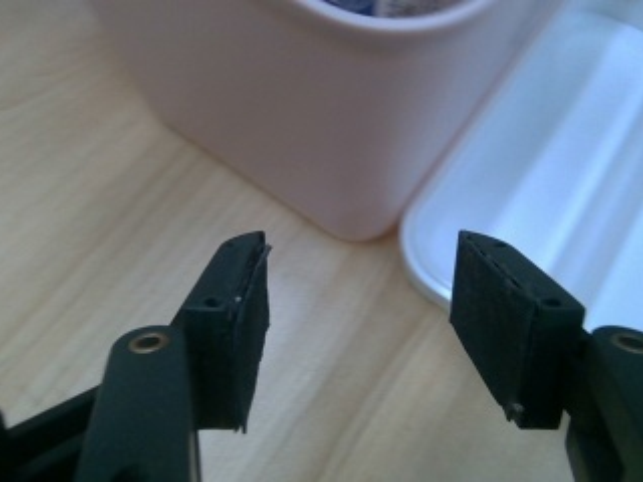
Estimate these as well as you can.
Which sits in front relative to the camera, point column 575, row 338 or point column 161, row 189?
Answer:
Pretty sure it's point column 575, row 338.
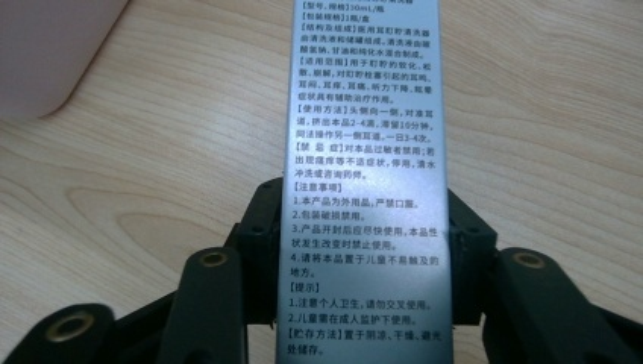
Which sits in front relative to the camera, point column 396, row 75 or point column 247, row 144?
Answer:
Pretty sure it's point column 396, row 75.
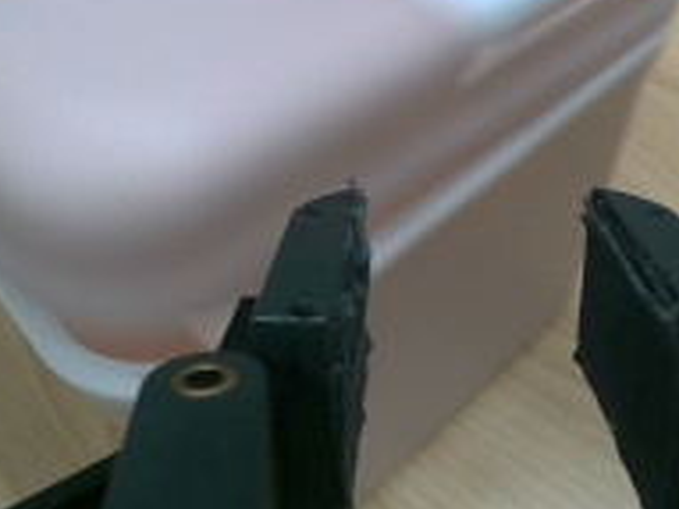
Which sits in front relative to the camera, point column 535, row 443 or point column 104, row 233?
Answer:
Pretty sure it's point column 104, row 233.
